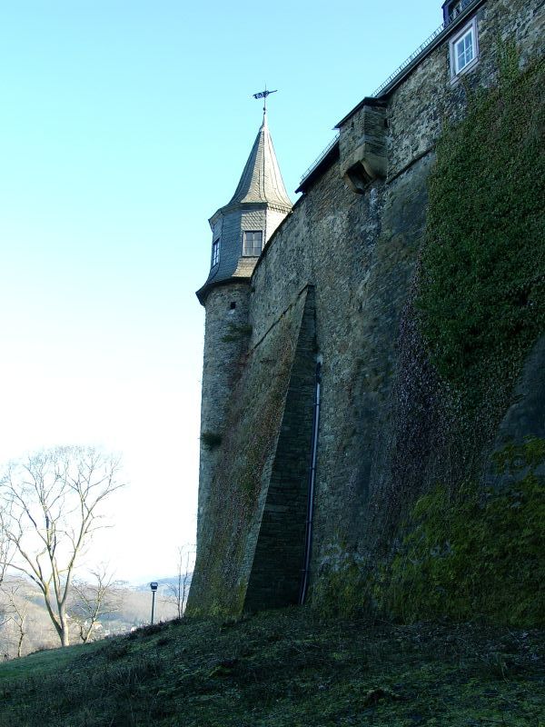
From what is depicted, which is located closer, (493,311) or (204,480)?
(493,311)

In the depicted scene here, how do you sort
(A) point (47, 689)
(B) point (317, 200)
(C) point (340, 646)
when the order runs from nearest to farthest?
1. (C) point (340, 646)
2. (A) point (47, 689)
3. (B) point (317, 200)

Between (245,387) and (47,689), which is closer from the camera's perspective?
(47,689)

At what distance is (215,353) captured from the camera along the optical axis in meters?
22.2

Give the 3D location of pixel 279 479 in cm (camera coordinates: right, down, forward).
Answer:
(14, 238, 1434)

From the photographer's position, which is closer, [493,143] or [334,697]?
[334,697]

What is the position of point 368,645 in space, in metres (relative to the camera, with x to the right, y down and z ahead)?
(1.08, 3.19, 7.87)

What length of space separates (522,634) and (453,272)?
535 cm

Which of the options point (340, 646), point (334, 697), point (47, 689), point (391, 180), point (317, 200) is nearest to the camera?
point (334, 697)

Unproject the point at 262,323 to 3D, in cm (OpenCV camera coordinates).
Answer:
(-31, -117, 2053)

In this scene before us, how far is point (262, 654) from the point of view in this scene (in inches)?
334

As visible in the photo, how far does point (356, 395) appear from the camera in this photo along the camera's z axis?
12867 mm

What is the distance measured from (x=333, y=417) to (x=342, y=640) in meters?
5.94

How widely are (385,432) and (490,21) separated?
698 centimetres

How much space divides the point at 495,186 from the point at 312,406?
257 inches

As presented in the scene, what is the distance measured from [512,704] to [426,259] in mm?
7313

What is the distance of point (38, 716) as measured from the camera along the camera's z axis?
840 centimetres

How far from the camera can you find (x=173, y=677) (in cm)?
879

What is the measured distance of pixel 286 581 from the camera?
44.8 ft

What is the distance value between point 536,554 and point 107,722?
4.74 metres

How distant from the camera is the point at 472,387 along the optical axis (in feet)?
30.2

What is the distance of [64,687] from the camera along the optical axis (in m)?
10.1

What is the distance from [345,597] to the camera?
34.8ft
